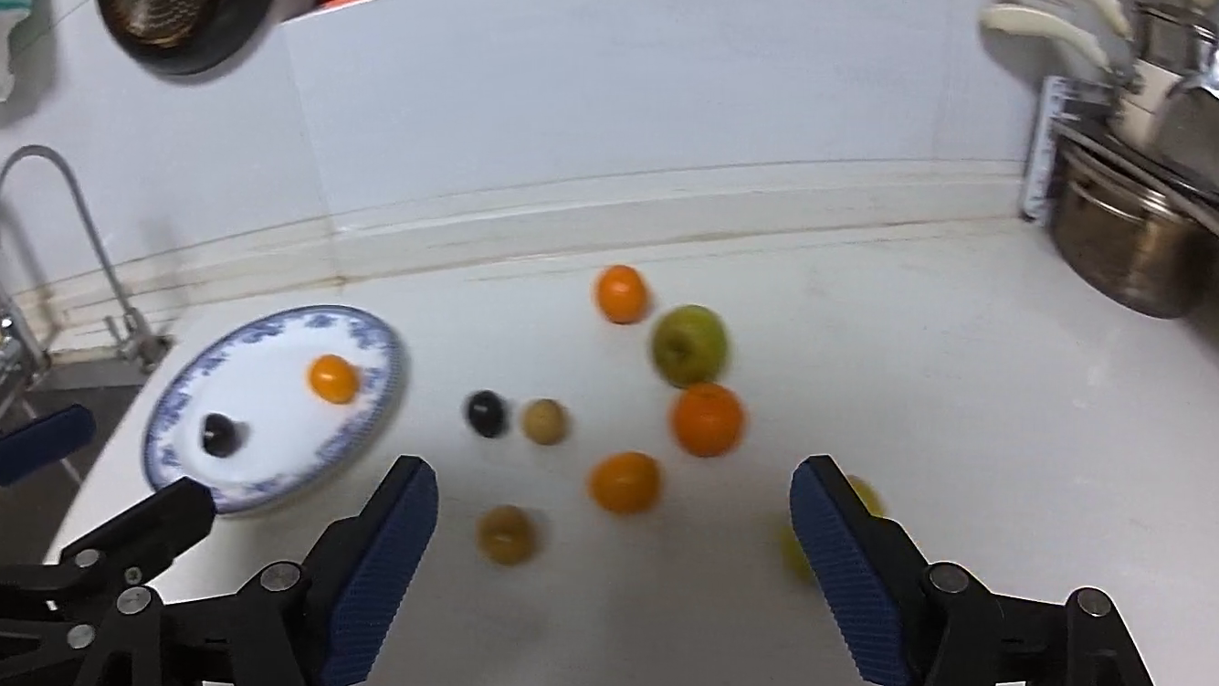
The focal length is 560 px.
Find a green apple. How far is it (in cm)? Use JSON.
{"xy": [688, 340], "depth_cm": 32.1}
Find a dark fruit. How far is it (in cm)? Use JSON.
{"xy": [486, 414], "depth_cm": 31.2}
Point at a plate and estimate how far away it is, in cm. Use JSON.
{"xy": [247, 377], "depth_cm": 37.4}
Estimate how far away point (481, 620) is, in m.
0.223
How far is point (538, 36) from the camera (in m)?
0.402
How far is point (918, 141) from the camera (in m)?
0.468
